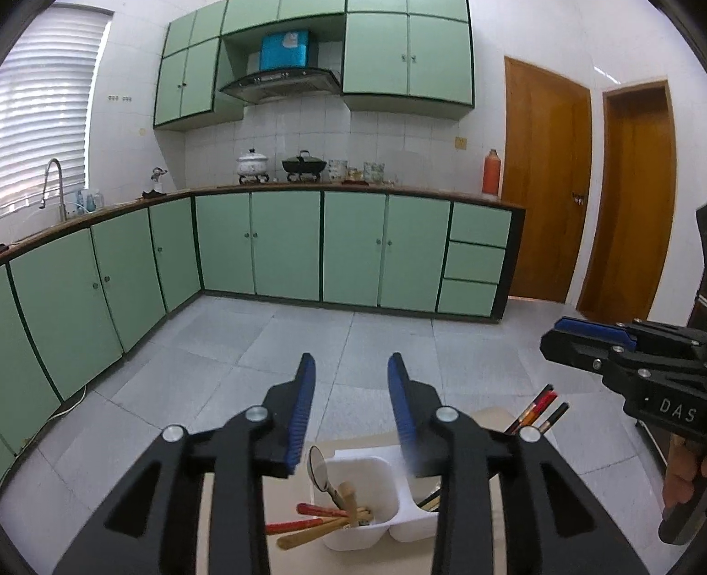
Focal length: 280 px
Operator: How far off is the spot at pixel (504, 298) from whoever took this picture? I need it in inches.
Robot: 63.3 inches
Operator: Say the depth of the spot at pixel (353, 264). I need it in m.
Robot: 1.676 meters
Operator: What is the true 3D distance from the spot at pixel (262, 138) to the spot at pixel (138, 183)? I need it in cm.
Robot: 105.5 centimeters
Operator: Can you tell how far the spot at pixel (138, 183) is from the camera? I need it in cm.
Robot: 157.1 centimeters
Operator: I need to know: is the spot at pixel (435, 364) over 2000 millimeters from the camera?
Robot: no
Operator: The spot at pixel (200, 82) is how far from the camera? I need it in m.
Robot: 1.385 meters
